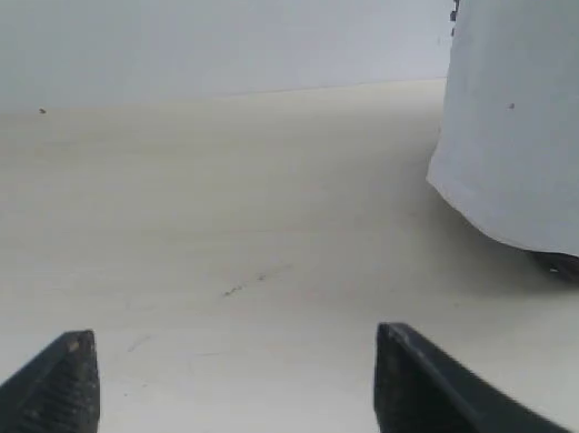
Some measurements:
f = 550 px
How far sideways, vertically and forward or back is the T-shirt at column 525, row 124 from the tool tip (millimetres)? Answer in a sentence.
Measured from the fingertips in the gripper frame, the T-shirt at column 525, row 124 lies 168 mm to the right, 12 mm up and 214 mm forward.
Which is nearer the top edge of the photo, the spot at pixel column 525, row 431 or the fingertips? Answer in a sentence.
The fingertips are nearer the top of the photo than the spot at pixel column 525, row 431.
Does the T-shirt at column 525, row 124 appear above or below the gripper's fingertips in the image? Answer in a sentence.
In the image, the T-shirt at column 525, row 124 is above the gripper's fingertips.
